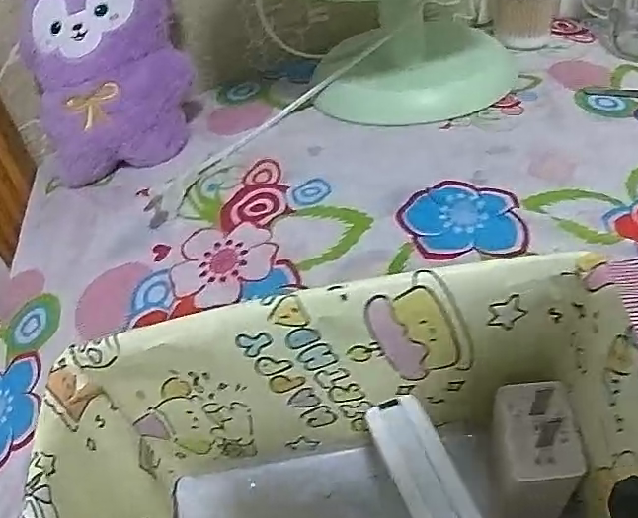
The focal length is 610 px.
how far away is the surface at column 634, row 493 from the camera in this shot
Roughly 9.0 cm
Distance of the surface at column 87, row 263 from the lens?
Roughly 41.1 cm
What is the depth value of the surface at column 145, row 335?
Roughly 20.2 cm
